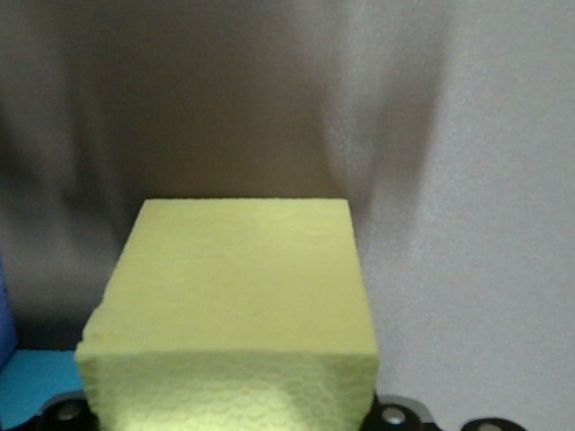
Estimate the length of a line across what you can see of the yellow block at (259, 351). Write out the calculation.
True span ≈ 5.8 cm
Opposite edges: (77, 351), (376, 351)
Apparent span = 376 - 77 = 299 px
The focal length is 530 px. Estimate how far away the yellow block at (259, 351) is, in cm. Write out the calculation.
Distance = focal length × true span / apparent span = 530 × 5.8 / 299 = 10.3 cm
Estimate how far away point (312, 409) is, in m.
0.107
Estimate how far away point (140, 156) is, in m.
0.151
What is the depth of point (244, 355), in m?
0.101
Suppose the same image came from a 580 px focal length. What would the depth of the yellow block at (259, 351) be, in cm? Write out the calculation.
Distance = focal length × true span / apparent span = 580 × 5.8 / 299 = 11.3 cm
